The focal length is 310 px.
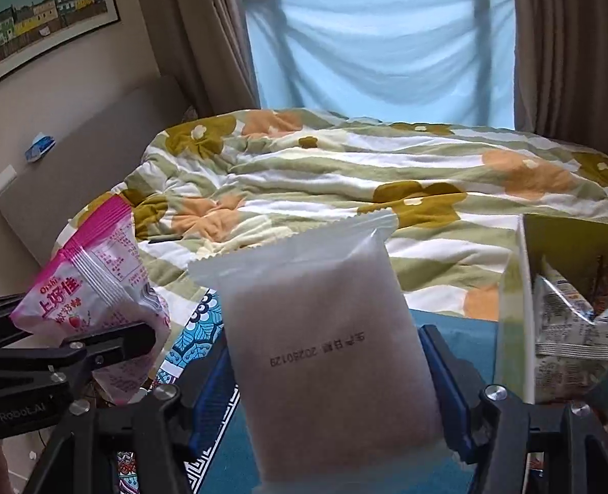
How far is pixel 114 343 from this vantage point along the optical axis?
0.120 meters

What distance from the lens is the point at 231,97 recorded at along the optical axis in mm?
1332

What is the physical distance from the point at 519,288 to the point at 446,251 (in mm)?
399

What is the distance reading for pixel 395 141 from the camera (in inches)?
37.92

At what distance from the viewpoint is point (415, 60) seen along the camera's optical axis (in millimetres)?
1109

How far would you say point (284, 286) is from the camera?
0.310 feet

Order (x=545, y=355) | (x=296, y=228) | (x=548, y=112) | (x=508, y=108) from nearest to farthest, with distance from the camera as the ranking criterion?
(x=545, y=355) → (x=296, y=228) → (x=548, y=112) → (x=508, y=108)

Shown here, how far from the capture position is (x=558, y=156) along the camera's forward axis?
77.2 centimetres

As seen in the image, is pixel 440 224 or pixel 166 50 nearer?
pixel 440 224

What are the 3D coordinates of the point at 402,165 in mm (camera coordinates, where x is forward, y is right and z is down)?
(853, 282, -238)

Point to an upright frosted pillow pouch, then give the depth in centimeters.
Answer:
[327,352], 8.6 centimeters

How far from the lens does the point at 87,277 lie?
0.123m

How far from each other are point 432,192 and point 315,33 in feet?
3.191

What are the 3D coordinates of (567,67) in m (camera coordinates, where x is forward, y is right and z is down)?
(0.707, 0.977, -0.696)

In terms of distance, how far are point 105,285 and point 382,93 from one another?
1413 millimetres

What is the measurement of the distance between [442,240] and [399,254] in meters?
0.103

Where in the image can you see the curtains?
(567, 15)

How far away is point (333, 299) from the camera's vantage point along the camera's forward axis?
0.295ft

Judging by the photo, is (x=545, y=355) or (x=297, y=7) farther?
(x=297, y=7)
